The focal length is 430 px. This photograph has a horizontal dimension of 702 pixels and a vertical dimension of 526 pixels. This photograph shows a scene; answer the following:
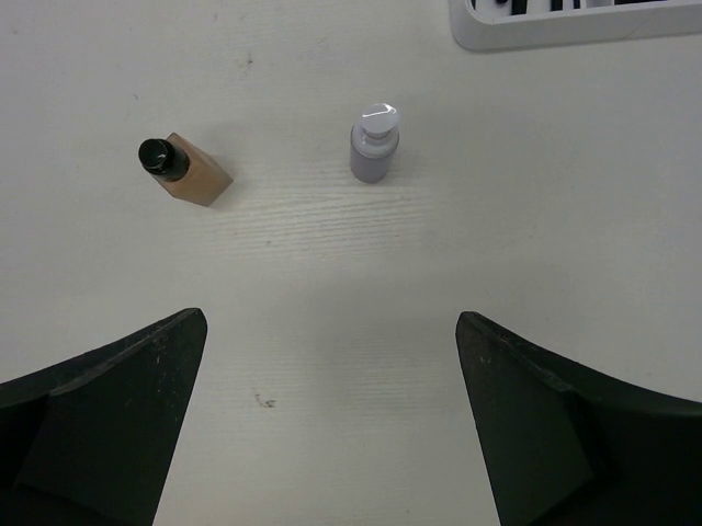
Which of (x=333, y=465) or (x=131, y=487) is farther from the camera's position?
(x=333, y=465)

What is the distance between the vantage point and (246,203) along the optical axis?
33.9 cm

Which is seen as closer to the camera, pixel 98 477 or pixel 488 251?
pixel 98 477

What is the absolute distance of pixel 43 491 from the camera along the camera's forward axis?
7.2 cm

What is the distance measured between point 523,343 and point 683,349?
32.2 centimetres

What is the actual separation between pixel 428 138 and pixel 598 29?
0.145 meters

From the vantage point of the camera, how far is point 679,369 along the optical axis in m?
0.338

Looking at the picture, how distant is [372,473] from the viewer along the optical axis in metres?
0.345

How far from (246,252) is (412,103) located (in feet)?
0.577

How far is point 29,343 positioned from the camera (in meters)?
0.346

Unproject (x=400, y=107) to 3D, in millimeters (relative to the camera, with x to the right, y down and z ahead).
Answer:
(42, -127, 335)

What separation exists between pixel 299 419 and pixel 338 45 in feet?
0.978

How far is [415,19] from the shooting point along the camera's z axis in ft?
1.090

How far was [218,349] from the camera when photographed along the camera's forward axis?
34.3cm

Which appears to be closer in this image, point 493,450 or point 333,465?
point 493,450

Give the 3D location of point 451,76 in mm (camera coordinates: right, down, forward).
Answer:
(82, -152, 333)

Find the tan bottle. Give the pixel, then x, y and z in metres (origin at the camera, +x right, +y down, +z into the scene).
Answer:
(184, 173), at (-0.101, -0.060, 0.267)

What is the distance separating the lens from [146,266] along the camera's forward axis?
0.342 metres
